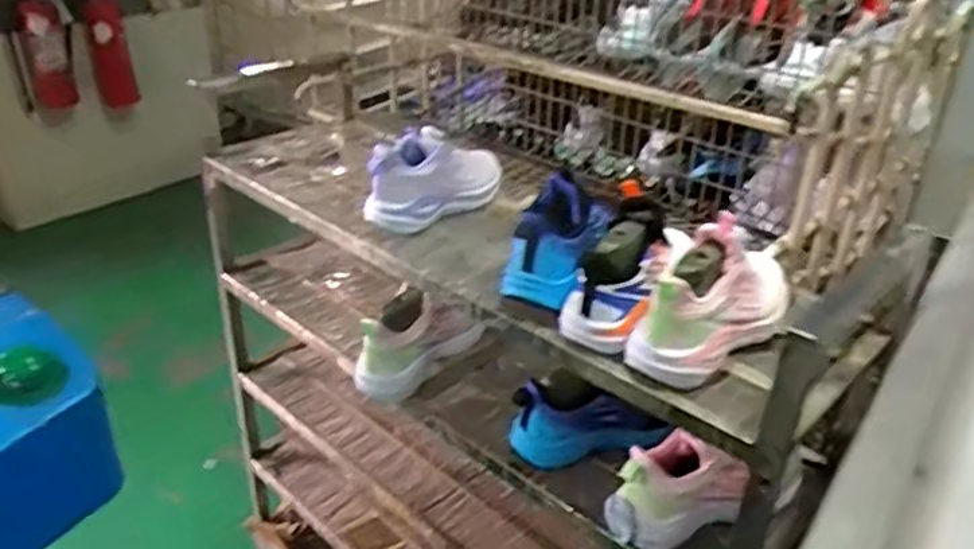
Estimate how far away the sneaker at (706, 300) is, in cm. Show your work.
Edges: (644, 375), (767, 251)
Actual size across the view ≈ 18.5 cm
Apparent size = √((767 - 644)² + (375 - 251)²) = 175 px
Focal length ≈ 780 px
Depth = focal length × actual size / apparent size = 780 × 18.5 / 175 = 82.5 cm
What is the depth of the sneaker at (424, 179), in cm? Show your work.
Edges: (366, 168), (502, 168)
Actual size across the view ≈ 19.2 cm
Apparent size = 502 - 366 = 136 px
Depth = focal length × actual size / apparent size = 780 × 19.2 / 136 = 110.1 cm
